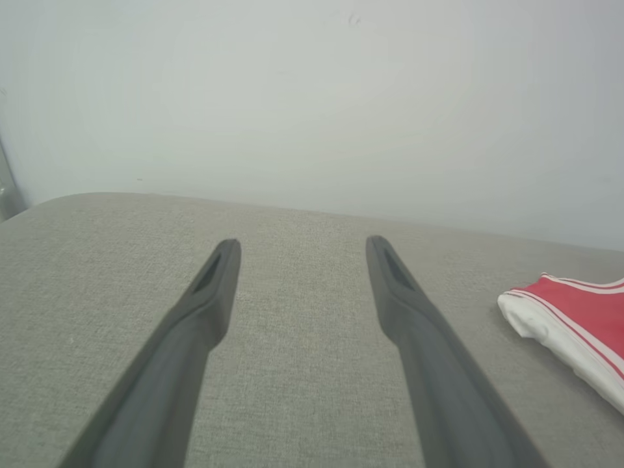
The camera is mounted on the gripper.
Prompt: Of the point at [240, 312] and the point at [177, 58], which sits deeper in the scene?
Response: point at [177, 58]

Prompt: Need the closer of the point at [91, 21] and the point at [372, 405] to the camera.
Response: point at [372, 405]

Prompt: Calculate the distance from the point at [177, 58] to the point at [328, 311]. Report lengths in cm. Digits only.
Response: 48.7

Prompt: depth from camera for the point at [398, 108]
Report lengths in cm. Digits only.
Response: 53.5

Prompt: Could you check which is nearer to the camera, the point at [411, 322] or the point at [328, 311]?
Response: point at [411, 322]

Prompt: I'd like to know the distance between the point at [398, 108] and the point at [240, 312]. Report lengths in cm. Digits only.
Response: 44.3

